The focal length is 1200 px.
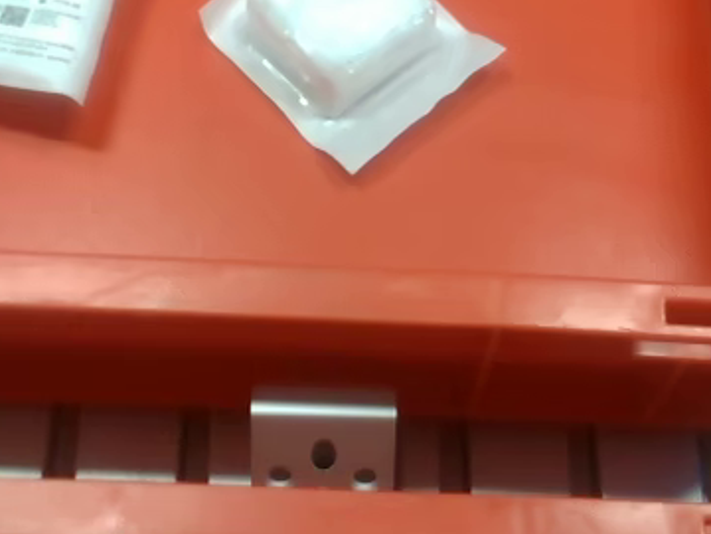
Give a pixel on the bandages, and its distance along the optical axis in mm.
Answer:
(344, 24), 399 mm

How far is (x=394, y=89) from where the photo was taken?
41.0 centimetres

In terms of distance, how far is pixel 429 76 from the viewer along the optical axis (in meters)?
0.413

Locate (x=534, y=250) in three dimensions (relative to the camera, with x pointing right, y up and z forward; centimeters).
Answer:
(5.9, 0.6, 39.6)

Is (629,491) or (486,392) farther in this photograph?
(629,491)

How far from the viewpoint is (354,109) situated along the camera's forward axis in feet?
1.338

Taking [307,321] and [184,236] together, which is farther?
[184,236]

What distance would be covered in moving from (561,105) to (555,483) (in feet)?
0.439

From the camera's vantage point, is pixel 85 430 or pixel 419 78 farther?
pixel 419 78

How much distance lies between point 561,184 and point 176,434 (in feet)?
0.499

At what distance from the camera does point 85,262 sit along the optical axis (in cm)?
30.5

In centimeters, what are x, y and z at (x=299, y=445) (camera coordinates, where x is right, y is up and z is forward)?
(-1.6, -5.0, 33.4)

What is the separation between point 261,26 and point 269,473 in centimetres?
15.6

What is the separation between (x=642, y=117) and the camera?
16.49 inches

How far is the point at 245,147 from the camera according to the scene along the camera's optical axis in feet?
1.340

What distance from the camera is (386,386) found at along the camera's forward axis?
1.108 ft

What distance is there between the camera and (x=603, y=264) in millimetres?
395

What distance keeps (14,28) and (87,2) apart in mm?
25
